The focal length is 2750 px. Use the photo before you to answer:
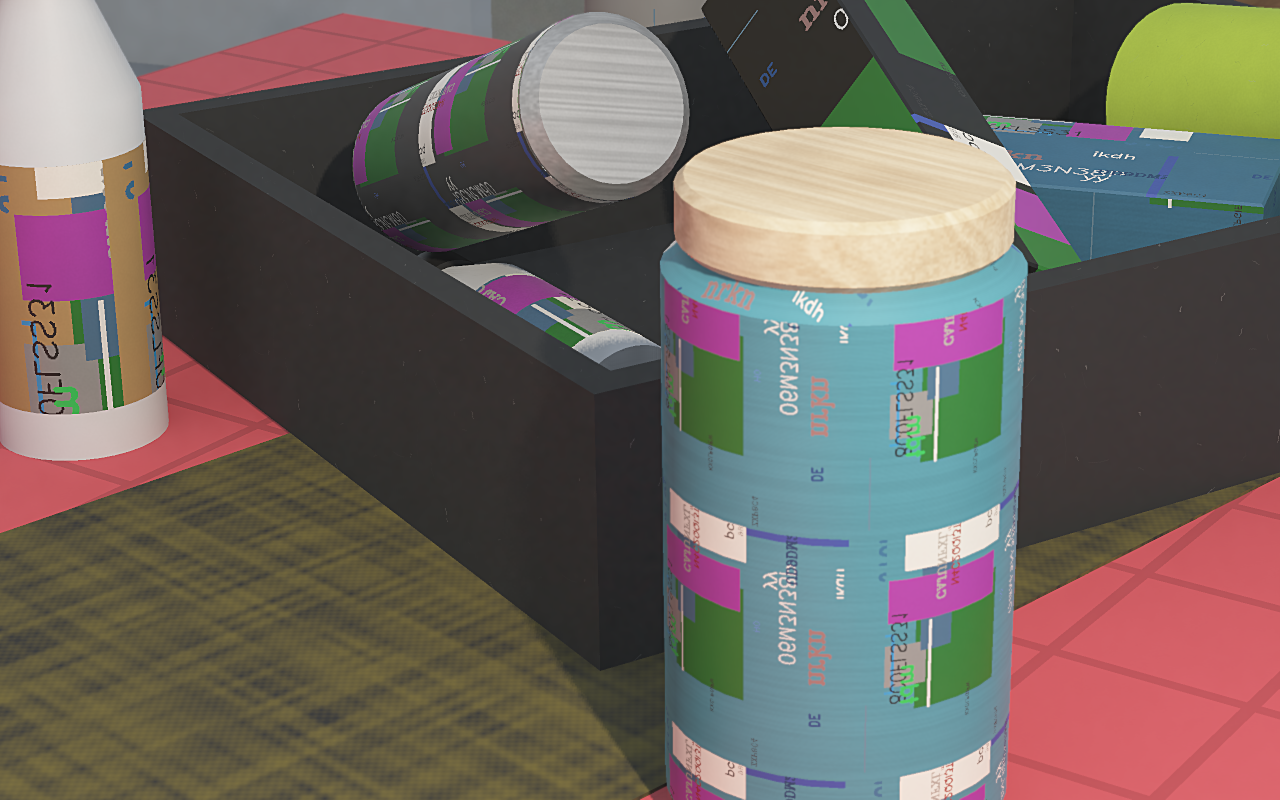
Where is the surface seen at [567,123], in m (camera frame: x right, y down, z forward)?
(-0.020, -0.076, 0.755)

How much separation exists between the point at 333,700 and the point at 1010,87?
1.640 ft

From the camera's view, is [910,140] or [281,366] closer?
[910,140]

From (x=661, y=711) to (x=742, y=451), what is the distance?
12.6cm

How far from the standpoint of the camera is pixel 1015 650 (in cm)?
70.1

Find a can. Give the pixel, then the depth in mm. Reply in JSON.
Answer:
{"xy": [524, 135], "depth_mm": 755}

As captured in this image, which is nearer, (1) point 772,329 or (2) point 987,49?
(1) point 772,329

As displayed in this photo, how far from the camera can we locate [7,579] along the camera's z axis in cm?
74.6

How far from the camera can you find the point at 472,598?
2.399ft

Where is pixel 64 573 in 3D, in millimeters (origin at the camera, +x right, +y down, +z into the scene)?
(-157, 47, 749)

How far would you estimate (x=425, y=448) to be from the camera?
75.6 centimetres

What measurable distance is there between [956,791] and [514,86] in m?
0.257

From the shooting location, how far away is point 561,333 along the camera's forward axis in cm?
79.4

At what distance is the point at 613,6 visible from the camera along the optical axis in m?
1.055

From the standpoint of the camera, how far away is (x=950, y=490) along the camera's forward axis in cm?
56.7

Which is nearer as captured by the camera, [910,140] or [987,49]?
[910,140]

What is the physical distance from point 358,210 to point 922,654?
0.417 m

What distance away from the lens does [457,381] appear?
0.729 m
